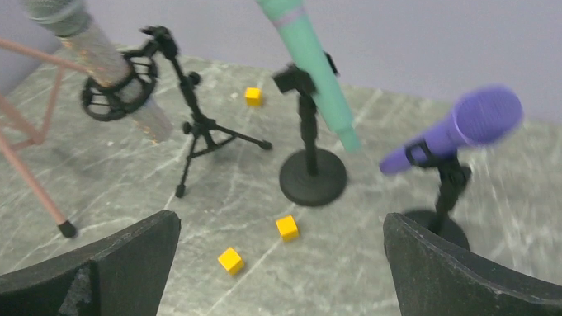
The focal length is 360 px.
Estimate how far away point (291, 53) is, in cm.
37.7
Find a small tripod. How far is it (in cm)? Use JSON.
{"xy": [163, 44], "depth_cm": 43.8}
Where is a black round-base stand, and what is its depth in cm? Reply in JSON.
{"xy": [311, 191], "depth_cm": 56.1}
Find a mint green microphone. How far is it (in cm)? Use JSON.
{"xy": [299, 40], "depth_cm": 36.5}
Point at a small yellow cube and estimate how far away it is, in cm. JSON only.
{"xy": [231, 262], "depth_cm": 49.6}
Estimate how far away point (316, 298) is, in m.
0.482
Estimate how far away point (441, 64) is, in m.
0.615
